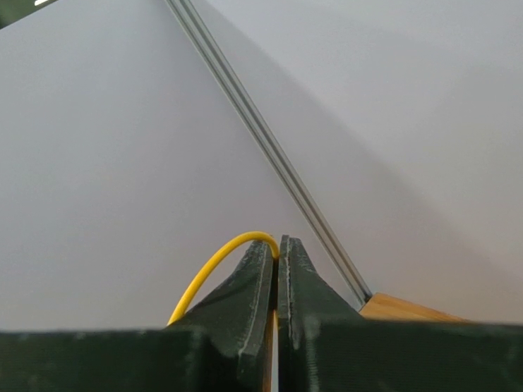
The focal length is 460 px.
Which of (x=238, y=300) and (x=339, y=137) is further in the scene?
(x=339, y=137)

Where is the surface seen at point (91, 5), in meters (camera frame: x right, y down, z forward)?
(-0.325, -0.366, 0.873)

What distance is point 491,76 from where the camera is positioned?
538 mm

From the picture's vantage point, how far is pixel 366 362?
32mm

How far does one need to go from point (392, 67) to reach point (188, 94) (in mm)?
473

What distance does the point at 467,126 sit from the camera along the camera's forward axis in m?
0.610

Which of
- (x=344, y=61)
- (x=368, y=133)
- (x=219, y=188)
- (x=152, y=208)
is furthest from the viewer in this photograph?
(x=219, y=188)

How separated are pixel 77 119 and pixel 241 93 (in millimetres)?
342

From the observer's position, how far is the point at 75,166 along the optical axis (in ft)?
2.858

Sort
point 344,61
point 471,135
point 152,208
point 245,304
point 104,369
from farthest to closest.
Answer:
point 152,208 → point 344,61 → point 471,135 → point 245,304 → point 104,369

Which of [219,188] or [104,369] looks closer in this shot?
[104,369]

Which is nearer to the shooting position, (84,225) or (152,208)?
(84,225)

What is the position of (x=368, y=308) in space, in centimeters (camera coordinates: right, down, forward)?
(26.5, 27.8, 112.5)

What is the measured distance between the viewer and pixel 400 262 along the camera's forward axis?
97.5cm

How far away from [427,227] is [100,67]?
0.690m

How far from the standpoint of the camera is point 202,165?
987mm

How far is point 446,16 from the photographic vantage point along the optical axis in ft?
1.745

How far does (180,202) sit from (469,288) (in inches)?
23.52

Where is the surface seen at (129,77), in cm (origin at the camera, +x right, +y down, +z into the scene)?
(-26.3, -23.7, 91.2)

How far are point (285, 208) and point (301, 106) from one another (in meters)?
0.292

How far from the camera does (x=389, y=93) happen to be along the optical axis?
2.247ft

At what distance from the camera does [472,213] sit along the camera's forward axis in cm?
71.0

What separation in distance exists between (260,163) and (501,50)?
0.618 metres
